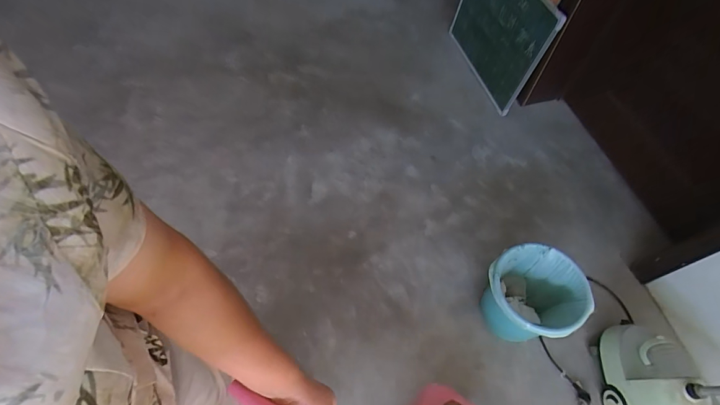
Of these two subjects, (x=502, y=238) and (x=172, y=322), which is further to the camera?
(x=502, y=238)

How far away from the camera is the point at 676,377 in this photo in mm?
950

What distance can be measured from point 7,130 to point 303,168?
59.02 inches

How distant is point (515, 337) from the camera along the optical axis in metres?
1.191

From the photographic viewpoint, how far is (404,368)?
119.6 cm

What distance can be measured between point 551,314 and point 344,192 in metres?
0.894

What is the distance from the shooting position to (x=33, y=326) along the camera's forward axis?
0.149 metres

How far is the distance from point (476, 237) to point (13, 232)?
1.404 meters

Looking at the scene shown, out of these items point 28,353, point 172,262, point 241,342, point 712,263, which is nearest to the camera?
point 28,353

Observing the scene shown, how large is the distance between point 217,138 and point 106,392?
62.75 inches

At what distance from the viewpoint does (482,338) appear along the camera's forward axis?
47.26 inches

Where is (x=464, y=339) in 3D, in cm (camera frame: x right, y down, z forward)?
(35.4, 46.5, 120.5)

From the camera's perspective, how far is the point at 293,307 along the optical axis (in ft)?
4.278

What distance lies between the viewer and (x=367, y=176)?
1.603 metres

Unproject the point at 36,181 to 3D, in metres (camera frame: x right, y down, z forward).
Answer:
(-0.146, -0.010, 0.160)

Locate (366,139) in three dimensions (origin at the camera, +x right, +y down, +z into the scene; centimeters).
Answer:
(3.1, -29.5, 167.1)

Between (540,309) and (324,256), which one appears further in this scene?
(324,256)

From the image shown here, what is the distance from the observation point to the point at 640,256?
1268 millimetres

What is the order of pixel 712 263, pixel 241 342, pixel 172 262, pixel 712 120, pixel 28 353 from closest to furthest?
pixel 28 353 → pixel 172 262 → pixel 241 342 → pixel 712 263 → pixel 712 120

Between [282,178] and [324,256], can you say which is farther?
[282,178]

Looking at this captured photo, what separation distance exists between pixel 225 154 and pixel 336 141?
51.0cm

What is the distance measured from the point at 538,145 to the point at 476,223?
23.61 inches

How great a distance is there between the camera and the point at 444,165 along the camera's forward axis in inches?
63.79
